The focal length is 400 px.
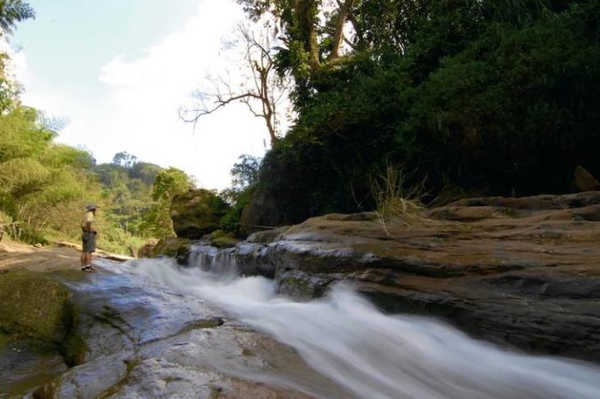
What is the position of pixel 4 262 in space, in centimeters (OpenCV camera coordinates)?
(-729, 156, 919)

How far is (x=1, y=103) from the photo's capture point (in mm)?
14611

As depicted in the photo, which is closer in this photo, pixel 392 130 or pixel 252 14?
pixel 392 130

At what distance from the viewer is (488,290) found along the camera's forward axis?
11.0 feet

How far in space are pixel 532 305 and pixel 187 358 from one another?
242 centimetres

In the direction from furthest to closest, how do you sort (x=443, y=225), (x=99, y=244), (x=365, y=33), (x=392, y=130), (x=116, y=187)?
(x=116, y=187) > (x=99, y=244) > (x=365, y=33) > (x=392, y=130) > (x=443, y=225)

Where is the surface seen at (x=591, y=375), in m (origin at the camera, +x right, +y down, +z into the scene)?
(1.72, 1.04, 2.62)

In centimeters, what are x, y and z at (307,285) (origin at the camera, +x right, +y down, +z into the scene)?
(6, 103, 485)

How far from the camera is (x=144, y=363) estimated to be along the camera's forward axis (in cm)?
216

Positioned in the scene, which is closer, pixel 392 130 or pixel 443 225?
pixel 443 225

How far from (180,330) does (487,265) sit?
2.68m

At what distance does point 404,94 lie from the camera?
9.24 metres

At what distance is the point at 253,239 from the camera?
9036 mm

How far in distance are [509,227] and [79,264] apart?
29.9ft

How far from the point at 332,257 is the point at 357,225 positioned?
116 cm

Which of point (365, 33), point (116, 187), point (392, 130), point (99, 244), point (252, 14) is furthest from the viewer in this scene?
point (116, 187)

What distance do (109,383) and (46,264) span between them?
28.8 feet

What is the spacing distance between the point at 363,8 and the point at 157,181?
1904 cm

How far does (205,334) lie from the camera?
9.83 ft

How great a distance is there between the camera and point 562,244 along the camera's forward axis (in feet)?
12.2

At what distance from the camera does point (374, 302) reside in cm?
397

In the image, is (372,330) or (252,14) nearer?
(372,330)

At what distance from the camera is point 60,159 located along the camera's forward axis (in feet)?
61.5
